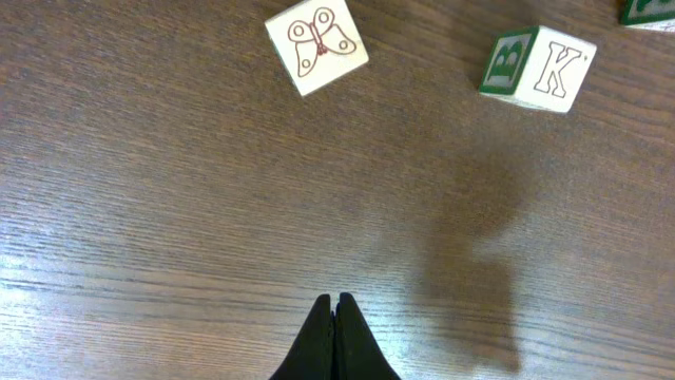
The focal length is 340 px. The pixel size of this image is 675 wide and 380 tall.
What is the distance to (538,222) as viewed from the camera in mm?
210

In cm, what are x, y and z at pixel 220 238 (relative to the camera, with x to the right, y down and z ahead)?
(-6.2, 2.5, 18.0)

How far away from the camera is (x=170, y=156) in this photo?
16.3 centimetres

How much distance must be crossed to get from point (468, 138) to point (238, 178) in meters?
0.12

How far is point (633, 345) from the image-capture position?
26.2cm

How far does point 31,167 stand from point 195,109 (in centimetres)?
7.9

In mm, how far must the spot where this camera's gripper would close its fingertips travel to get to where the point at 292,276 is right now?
103

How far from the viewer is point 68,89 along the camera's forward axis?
14.8 cm

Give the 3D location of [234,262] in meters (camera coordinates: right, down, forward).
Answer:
(-0.057, 0.039, 0.186)

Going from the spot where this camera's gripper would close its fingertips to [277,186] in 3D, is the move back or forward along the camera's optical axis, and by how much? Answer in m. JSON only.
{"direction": "forward", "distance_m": 0.081}

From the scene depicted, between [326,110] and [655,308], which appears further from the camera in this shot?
[655,308]

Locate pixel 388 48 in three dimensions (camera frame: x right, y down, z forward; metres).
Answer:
(0.024, -0.069, 0.164)

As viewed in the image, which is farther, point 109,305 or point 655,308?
point 655,308

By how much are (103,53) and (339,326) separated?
0.500ft

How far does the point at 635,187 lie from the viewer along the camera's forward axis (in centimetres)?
21.4

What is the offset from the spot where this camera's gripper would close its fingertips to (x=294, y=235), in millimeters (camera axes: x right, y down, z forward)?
(-23, -9, 92)

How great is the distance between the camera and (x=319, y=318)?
0.252 feet

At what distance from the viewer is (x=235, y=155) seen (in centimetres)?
16.8

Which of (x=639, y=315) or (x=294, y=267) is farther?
(x=639, y=315)

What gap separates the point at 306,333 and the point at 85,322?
17.6 cm

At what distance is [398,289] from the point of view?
0.21 metres

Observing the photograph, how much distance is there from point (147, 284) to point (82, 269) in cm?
3.1

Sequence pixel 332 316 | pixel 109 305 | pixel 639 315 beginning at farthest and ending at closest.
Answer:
1. pixel 639 315
2. pixel 109 305
3. pixel 332 316

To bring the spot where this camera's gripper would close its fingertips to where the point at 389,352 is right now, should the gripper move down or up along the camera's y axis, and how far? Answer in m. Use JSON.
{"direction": "down", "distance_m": 0.072}

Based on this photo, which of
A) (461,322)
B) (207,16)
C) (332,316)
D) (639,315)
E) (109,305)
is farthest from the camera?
(639,315)

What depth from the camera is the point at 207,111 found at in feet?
0.52

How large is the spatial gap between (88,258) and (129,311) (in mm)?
37
